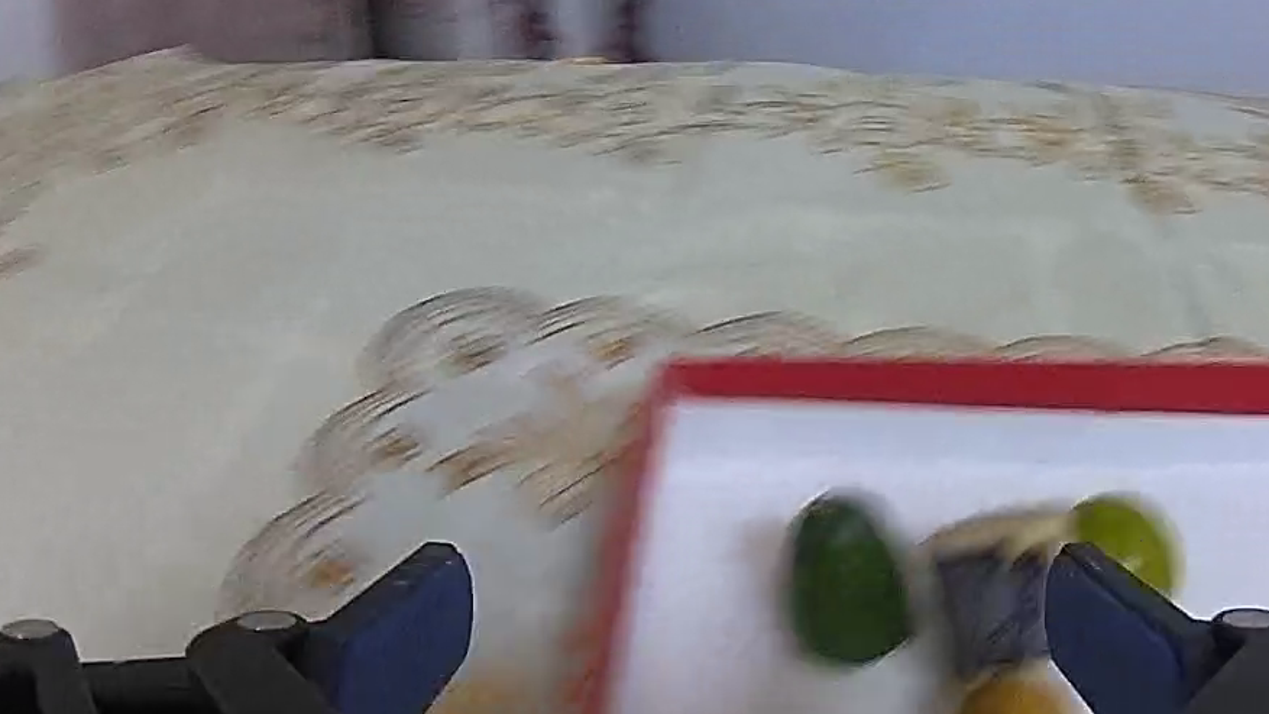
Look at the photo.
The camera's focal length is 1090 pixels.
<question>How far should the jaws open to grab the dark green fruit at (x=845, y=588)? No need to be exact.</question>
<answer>Maybe 3 centimetres.</answer>
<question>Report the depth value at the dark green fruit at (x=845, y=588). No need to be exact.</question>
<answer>Looks like 24 centimetres.</answer>
